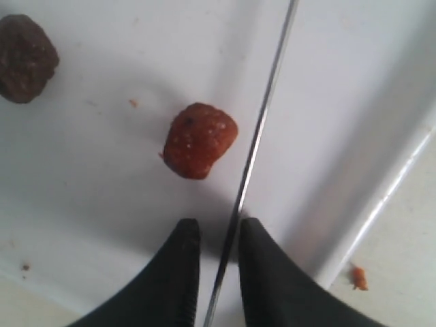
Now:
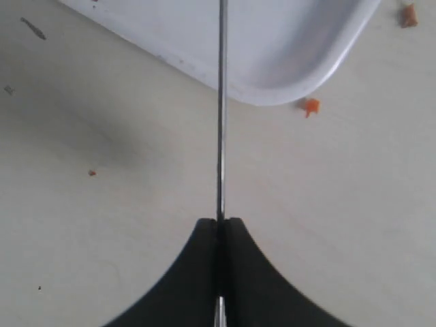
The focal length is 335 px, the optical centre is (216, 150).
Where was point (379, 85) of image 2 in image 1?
out of view
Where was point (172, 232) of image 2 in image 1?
out of view
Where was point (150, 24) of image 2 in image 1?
[92, 280]
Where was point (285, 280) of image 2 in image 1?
on the gripper
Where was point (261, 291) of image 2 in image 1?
on the gripper
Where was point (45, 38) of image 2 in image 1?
out of view
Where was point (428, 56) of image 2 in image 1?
[379, 311]
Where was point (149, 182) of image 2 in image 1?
out of view
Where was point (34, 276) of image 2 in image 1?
out of view
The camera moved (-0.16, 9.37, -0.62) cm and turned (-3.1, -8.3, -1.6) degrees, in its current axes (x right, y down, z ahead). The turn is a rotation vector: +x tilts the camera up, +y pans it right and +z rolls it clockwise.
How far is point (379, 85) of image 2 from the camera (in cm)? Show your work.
In image 1: out of view, so can't triangulate
Depth by eye ≈ 13.5 cm
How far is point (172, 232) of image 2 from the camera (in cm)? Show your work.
In image 1: out of view, so can't triangulate
Depth by eye ≈ 16.5 cm
